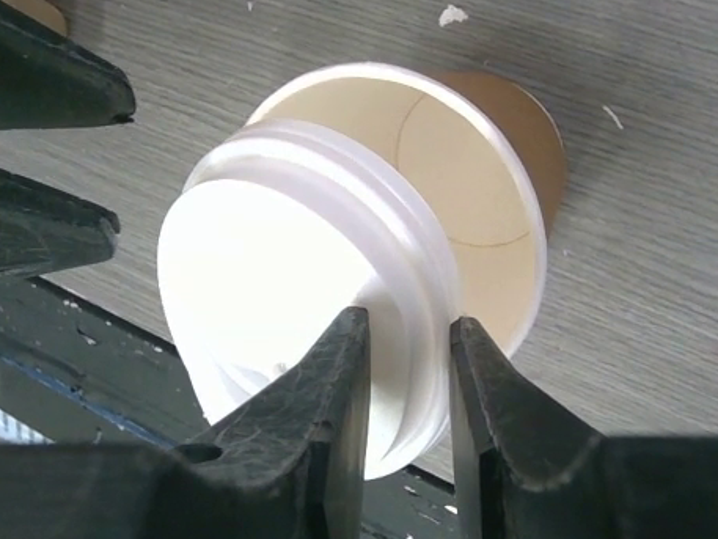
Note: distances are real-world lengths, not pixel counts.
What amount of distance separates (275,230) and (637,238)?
14.0cm

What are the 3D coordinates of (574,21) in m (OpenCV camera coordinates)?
(0.070, -0.080, 0.211)

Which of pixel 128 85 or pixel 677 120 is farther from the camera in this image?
pixel 677 120

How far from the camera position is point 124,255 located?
0.347 metres

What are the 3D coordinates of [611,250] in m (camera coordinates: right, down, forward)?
(0.090, -0.007, 0.233)

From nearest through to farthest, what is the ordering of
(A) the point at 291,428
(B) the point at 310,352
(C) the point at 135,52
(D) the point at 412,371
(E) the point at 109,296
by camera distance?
(A) the point at 291,428 < (B) the point at 310,352 < (D) the point at 412,371 < (C) the point at 135,52 < (E) the point at 109,296

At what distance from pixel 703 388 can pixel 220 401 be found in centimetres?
17.1

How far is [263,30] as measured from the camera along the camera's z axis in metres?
0.266

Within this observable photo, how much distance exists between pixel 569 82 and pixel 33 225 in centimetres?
16.6

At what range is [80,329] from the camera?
0.383 metres

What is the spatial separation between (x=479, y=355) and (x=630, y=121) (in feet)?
0.449

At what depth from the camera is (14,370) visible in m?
0.417

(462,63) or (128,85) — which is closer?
(128,85)

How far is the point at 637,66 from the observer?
0.681 feet

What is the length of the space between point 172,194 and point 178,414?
0.123 metres

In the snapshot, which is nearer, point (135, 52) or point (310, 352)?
point (310, 352)

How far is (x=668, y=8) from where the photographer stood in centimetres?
19.7

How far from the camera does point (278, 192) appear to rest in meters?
0.141

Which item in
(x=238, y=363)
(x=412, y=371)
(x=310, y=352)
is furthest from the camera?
(x=238, y=363)

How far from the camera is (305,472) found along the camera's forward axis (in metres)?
0.068

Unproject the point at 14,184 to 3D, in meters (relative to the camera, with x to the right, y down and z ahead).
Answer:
(-0.063, -0.016, 0.130)

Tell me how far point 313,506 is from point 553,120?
19.1 cm

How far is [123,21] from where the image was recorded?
29.5cm
